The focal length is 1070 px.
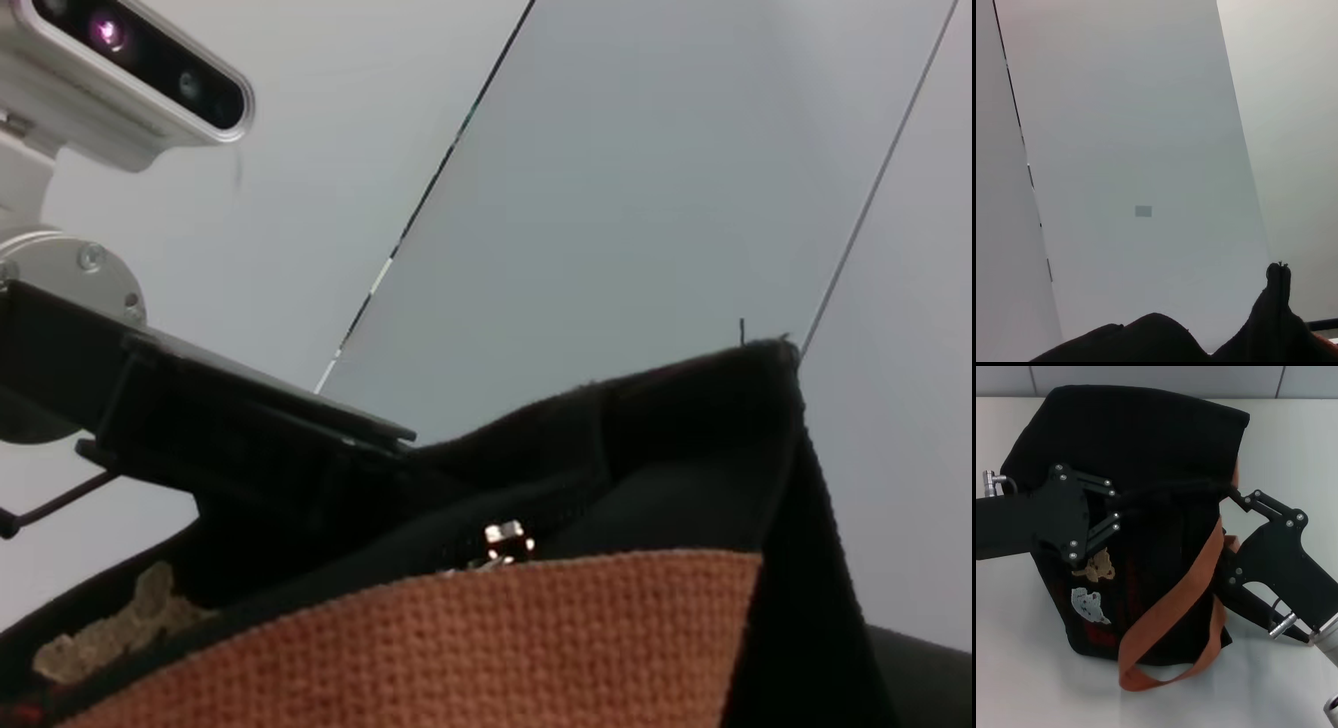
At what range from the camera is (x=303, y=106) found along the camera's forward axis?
0.823 meters

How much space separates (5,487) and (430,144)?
0.420 m

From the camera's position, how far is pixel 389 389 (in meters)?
0.839

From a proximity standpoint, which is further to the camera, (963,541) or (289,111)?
(289,111)

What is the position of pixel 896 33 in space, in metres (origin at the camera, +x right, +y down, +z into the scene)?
(0.272, -0.220, 0.706)

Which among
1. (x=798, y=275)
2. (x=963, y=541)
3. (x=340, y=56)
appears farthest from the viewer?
(x=340, y=56)

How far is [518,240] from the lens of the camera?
2.724 feet

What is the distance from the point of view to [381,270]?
2.955ft

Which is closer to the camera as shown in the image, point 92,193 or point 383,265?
point 92,193

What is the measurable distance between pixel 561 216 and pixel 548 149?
0.220 ft

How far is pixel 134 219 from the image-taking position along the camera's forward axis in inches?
29.95

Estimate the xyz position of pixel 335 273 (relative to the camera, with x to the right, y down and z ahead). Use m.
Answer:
(-0.122, -0.074, 0.876)

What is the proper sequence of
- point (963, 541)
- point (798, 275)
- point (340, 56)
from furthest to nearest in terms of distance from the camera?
1. point (340, 56)
2. point (798, 275)
3. point (963, 541)

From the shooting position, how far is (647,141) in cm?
79.4

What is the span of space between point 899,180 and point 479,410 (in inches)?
12.78

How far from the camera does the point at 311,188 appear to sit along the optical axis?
0.843 meters

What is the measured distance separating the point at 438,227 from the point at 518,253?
0.301 ft

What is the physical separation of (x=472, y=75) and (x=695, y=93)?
0.717 ft

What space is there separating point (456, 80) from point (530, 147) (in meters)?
0.102

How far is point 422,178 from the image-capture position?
35.75 inches

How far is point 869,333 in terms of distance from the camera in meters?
0.636

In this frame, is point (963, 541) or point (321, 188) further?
point (321, 188)

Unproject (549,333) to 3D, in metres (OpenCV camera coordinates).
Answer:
(0.046, -0.023, 0.777)
